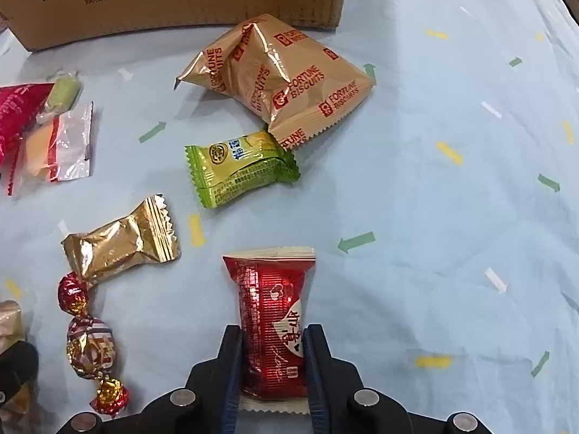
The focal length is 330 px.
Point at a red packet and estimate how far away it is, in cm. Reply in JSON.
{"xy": [269, 277], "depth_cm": 12.0}
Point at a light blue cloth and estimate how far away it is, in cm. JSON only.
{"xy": [500, 291], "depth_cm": 12.6}
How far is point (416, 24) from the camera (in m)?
0.163
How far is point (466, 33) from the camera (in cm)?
16.1
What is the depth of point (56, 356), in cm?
13.1
